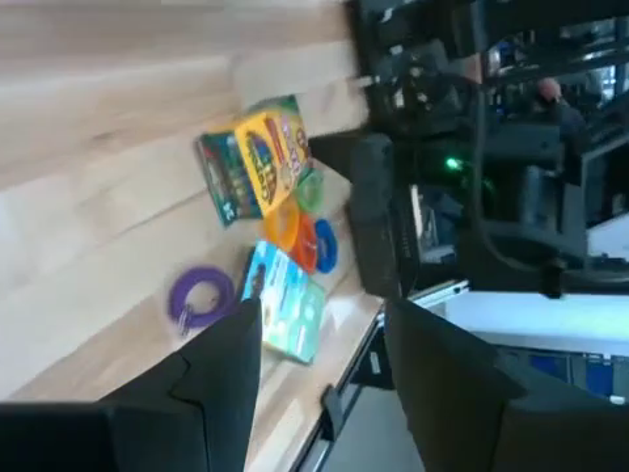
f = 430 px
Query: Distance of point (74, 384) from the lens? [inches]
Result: 8.3
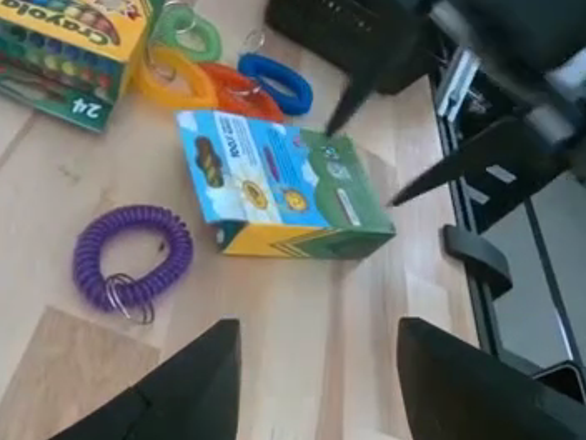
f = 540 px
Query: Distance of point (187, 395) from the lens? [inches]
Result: 2.7
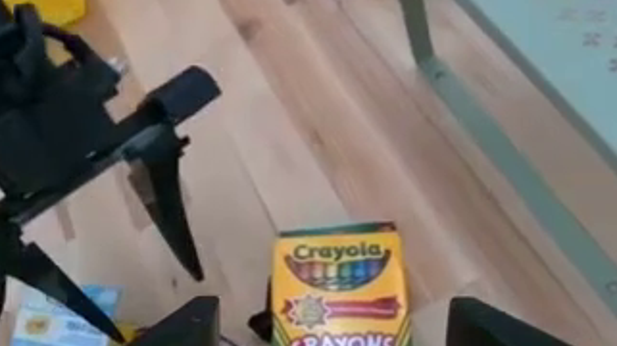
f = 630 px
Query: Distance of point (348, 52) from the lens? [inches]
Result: 18.2
